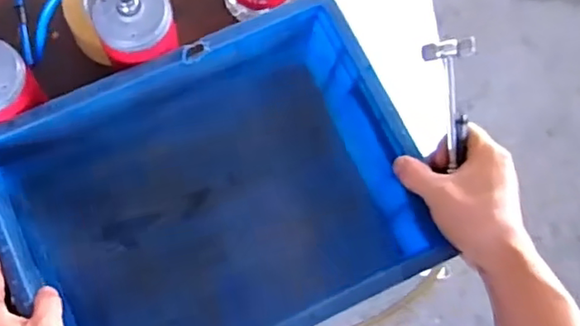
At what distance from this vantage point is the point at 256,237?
61.2 centimetres

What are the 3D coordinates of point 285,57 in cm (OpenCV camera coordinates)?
(-0.7, -11.5, 64.0)

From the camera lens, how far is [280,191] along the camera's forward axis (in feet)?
2.073

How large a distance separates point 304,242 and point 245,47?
218 millimetres

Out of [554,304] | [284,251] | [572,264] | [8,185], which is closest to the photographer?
[554,304]

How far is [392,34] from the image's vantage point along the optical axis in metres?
1.072

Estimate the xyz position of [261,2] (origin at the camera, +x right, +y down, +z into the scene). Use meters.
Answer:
(-0.035, -0.186, 0.680)

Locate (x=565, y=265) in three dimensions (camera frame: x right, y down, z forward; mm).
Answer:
(737, 281, 1629)

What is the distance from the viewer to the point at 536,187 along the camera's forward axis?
1695 mm

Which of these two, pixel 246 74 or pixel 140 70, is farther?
pixel 246 74

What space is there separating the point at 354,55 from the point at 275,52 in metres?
0.088

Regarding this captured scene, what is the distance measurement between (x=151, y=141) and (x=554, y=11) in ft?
4.613

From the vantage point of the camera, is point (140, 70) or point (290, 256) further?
point (290, 256)

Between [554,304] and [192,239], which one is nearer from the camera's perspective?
[554,304]

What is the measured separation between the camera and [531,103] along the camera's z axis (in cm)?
170.4

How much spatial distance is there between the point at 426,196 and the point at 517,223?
0.080m

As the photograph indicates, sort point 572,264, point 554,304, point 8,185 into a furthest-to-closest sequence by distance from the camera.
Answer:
point 572,264
point 8,185
point 554,304

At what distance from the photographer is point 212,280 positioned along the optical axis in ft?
1.976

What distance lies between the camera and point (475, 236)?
512 millimetres

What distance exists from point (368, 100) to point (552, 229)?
1266 millimetres

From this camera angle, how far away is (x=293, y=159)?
647 mm

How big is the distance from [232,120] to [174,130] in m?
0.063

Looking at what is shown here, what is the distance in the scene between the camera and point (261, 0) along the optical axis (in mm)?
677
